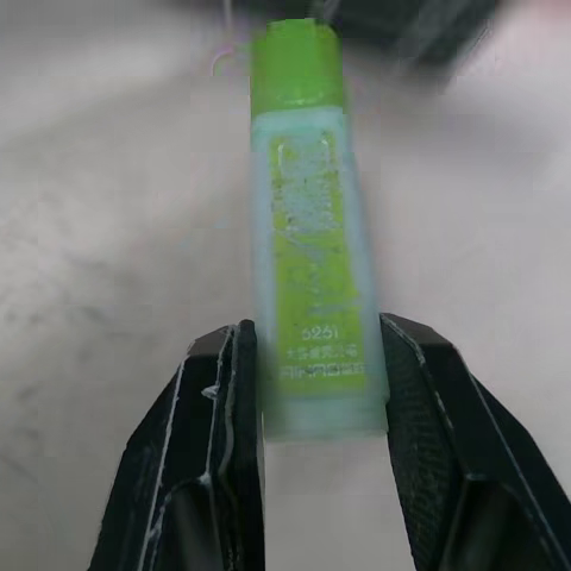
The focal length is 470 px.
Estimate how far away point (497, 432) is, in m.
0.062
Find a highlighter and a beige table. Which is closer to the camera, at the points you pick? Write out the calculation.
Highlighter: at (313, 227), depth ≈ 9.4 cm
Beige table: at (30, 263), depth ≈ 15.5 cm
Comparison: 9.4 < 15.5
Closer to the camera: highlighter
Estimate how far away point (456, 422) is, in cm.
6.2
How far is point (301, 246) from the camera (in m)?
0.093
